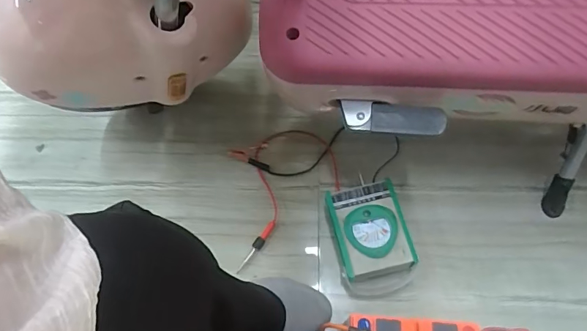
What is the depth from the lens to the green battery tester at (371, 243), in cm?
72.0
